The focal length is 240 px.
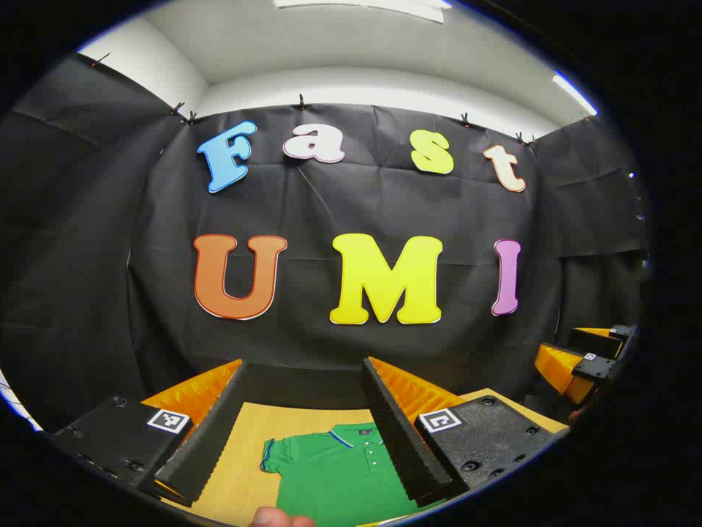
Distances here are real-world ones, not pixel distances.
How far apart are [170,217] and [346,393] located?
0.852 m

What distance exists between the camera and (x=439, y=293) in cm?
66.3

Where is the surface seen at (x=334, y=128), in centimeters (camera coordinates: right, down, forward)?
(-3.9, -60.3, 78.0)

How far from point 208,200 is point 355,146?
57.7 centimetres

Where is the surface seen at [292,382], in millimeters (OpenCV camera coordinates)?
(-155, 388, 575)

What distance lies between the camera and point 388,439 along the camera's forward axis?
7.9 centimetres

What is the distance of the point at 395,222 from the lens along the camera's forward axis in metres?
0.700

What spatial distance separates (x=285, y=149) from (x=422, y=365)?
942 mm

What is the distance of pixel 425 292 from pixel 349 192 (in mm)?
416

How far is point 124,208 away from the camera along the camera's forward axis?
46.7 centimetres

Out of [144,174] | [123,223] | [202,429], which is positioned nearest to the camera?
[202,429]

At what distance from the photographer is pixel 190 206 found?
0.649 meters

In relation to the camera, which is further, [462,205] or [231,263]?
[462,205]

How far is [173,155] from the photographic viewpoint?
633 millimetres

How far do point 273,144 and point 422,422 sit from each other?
3.070 feet

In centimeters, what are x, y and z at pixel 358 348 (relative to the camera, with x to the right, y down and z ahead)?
(2.8, 26.3, 61.0)

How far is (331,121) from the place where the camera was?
2.600ft

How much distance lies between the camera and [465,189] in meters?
0.740

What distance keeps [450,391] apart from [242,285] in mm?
776

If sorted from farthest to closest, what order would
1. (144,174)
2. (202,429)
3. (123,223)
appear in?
(144,174) > (123,223) > (202,429)

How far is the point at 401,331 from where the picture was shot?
0.633 meters

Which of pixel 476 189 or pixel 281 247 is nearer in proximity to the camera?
pixel 281 247
